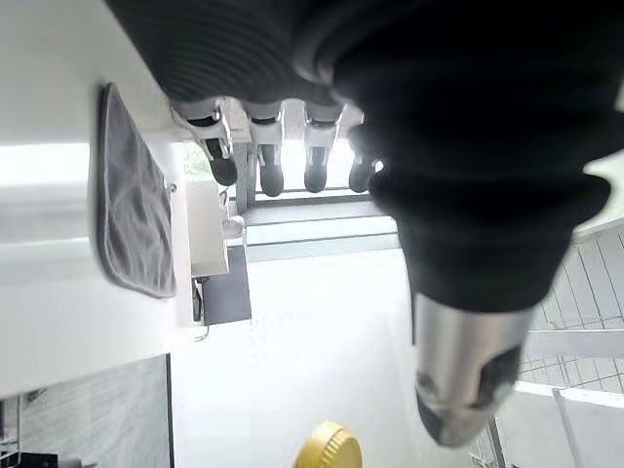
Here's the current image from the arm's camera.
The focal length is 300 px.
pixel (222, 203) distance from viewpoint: 93.7 centimetres
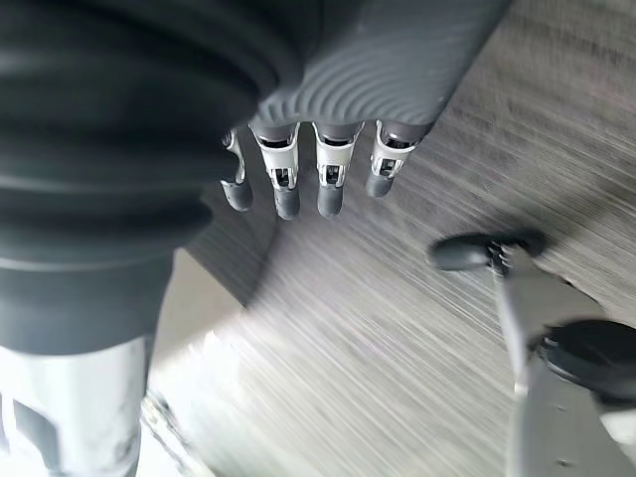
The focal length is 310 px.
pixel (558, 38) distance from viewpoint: 43.7 centimetres
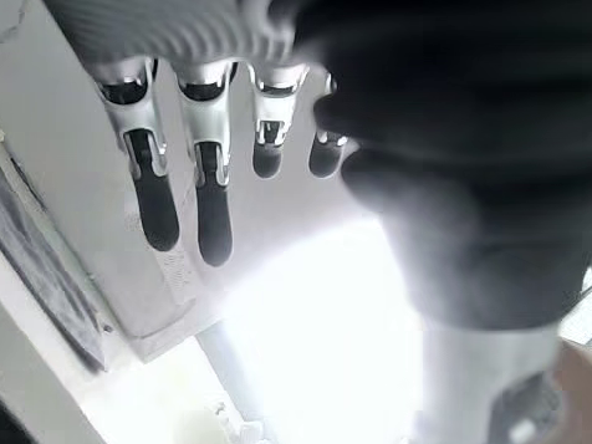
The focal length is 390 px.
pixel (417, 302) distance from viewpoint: 12.2 centimetres
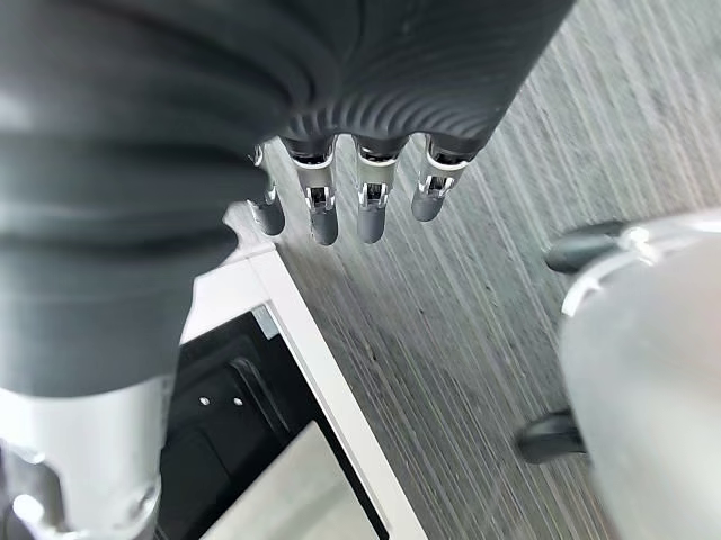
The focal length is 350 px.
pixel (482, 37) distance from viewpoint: 6.2 centimetres
